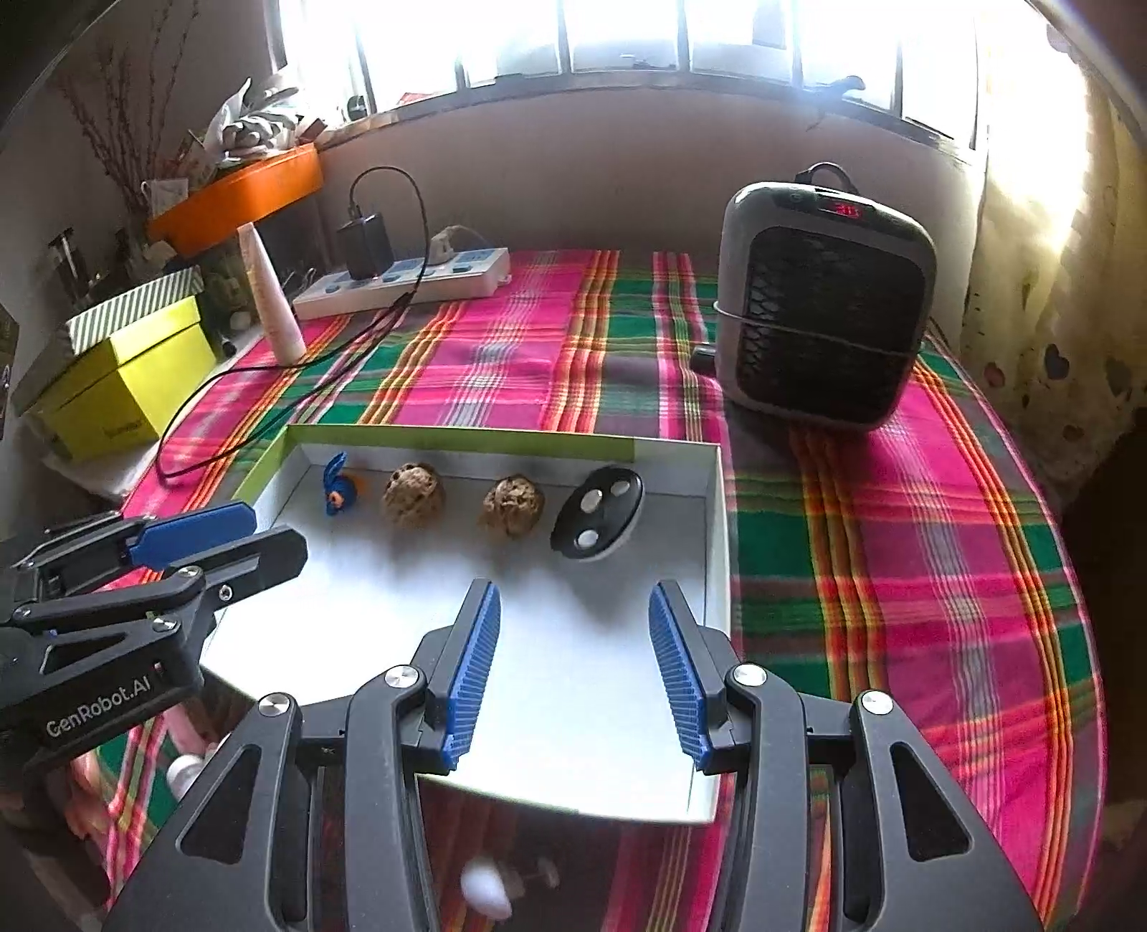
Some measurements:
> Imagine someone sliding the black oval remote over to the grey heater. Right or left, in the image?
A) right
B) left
A
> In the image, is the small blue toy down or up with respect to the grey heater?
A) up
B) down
B
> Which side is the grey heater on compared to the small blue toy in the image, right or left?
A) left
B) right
B
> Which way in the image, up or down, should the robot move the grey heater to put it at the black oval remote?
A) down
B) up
A
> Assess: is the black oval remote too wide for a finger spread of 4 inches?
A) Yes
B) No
B
